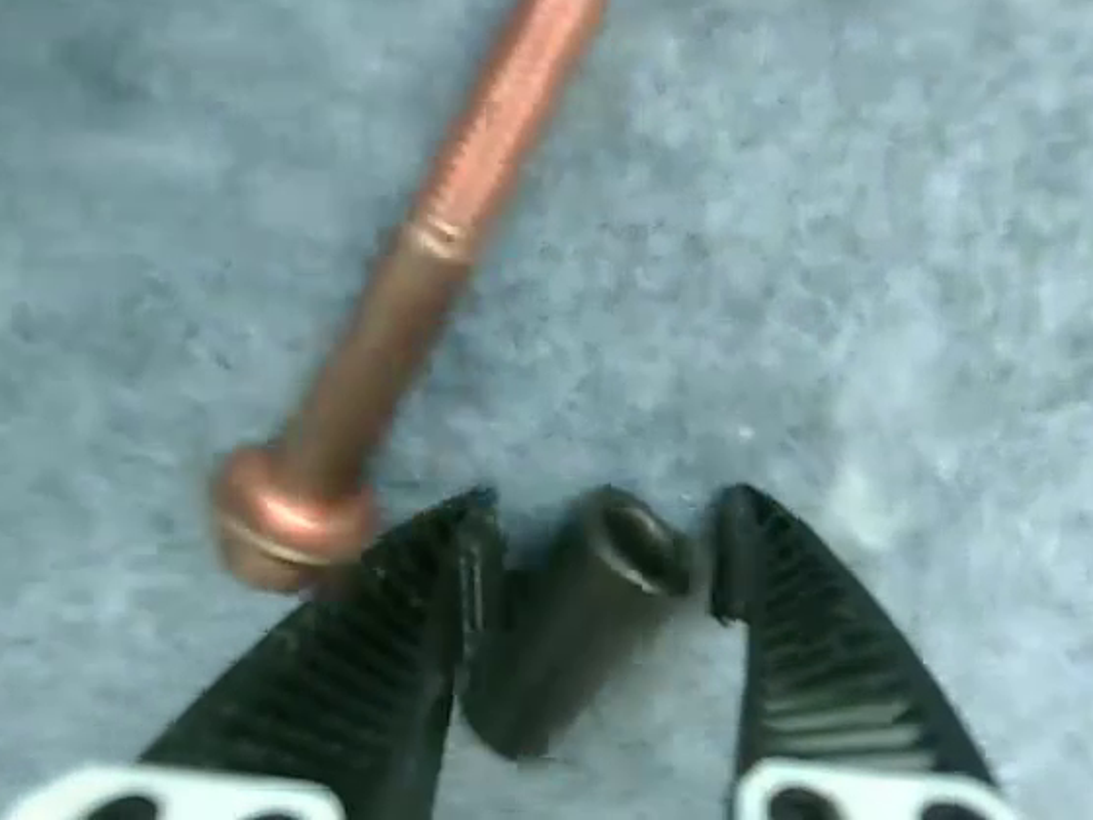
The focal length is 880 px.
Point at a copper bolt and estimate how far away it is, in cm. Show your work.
Location: (412, 256)
Endpoints: (245, 583), (602, 16)
Apparent size = √((602 - 245)² + (583 - 16)²) = 670 px
Physical size ≈ 7.3 cm
Distance from the camera = focal length × physical size / apparent size = 880 × 7.3 / 670 = 9.6 cm
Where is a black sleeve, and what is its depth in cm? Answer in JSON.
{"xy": [570, 635], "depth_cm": 10.8}
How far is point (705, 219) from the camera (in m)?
0.099
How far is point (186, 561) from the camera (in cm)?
11.7
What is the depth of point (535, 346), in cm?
10.5
